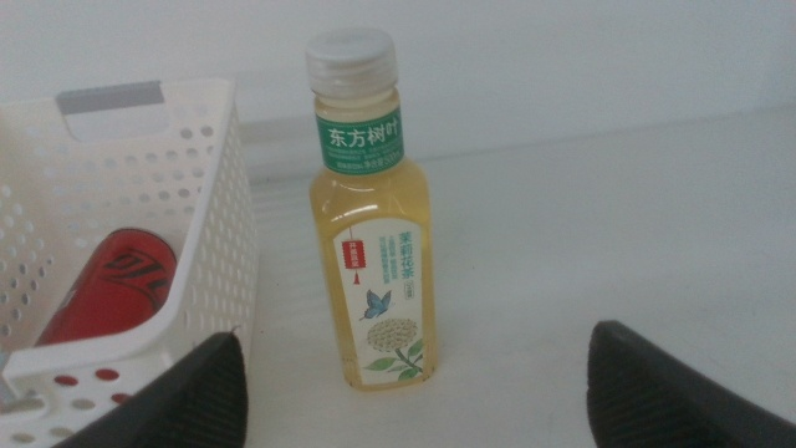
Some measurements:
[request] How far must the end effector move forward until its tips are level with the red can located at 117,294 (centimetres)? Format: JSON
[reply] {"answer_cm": 20.7}
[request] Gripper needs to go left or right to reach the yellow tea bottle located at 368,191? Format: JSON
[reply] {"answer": "left"}
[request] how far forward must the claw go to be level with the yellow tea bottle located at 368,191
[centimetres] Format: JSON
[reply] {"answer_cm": 15.5}
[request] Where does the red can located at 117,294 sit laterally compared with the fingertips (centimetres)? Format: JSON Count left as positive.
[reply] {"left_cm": 17.5}
